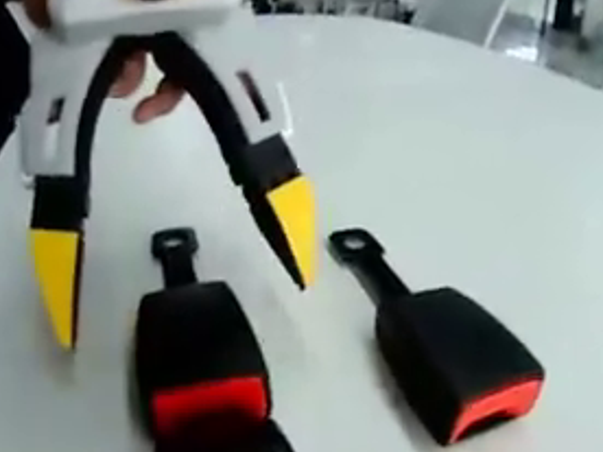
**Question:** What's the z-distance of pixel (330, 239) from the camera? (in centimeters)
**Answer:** 28.1 cm

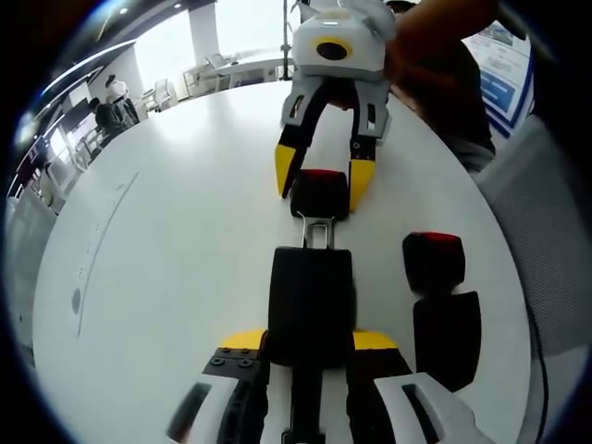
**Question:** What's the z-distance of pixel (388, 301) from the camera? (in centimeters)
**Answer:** 13.1 cm

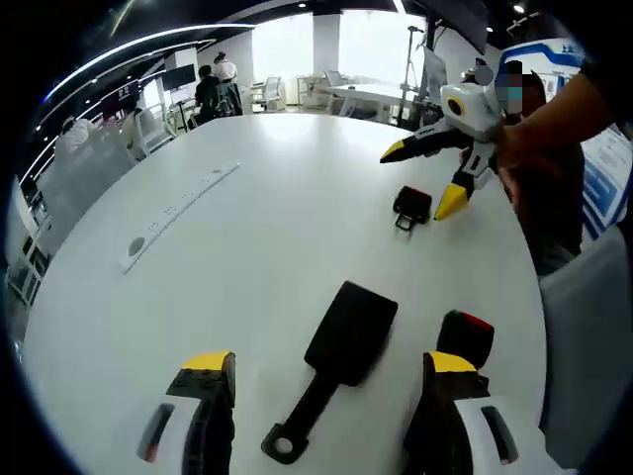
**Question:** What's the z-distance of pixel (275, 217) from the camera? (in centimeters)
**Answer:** 26.5 cm

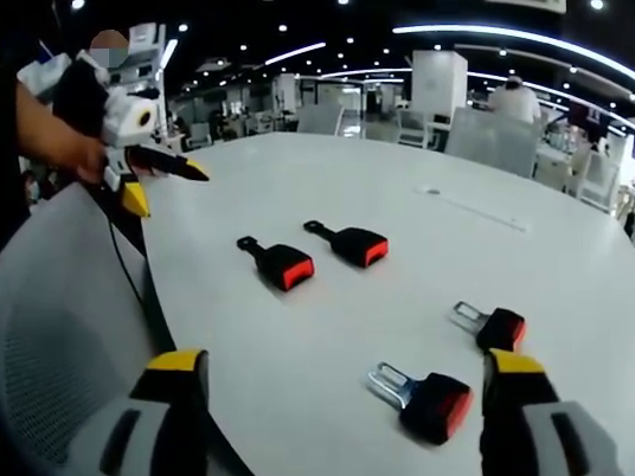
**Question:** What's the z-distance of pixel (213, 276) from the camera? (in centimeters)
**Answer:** 32.3 cm

